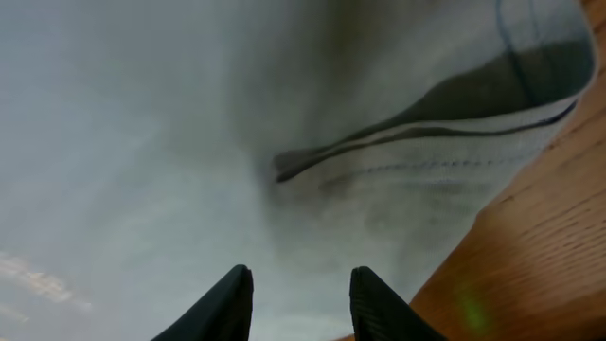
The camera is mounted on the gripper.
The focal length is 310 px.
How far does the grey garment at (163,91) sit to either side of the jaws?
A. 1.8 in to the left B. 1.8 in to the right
A. 1.8 in to the left
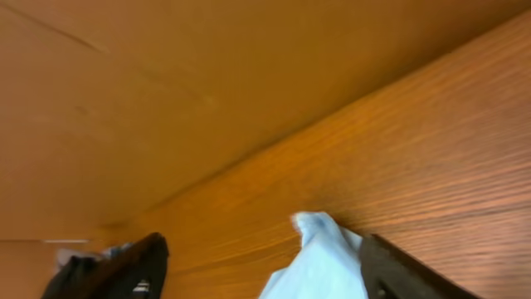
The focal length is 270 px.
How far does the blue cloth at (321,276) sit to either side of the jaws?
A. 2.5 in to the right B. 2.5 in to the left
A. 2.5 in to the right
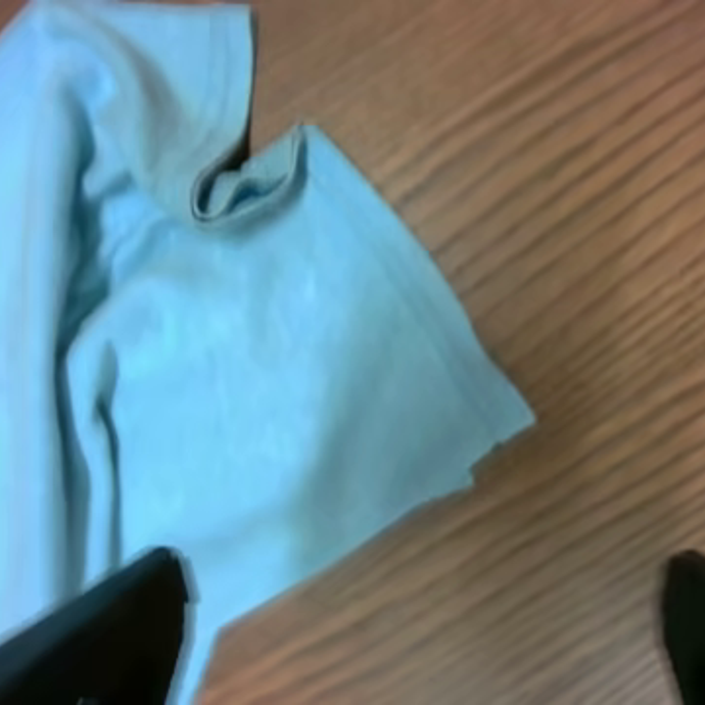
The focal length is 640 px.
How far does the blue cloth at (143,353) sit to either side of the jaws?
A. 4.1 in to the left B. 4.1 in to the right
A. 4.1 in to the left
